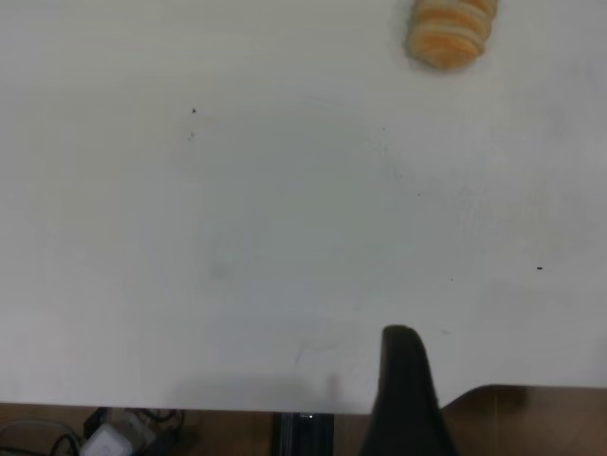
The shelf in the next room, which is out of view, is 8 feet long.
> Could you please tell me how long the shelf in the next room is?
The shelf in the next room is 8 feet long.
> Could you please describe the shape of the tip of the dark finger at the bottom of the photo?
The tip of the dark finger is narrow and rounded.
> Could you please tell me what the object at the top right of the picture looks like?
A bread roll or pastry
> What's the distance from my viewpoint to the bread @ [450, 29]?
18.1 in
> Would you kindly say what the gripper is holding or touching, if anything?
Nothing
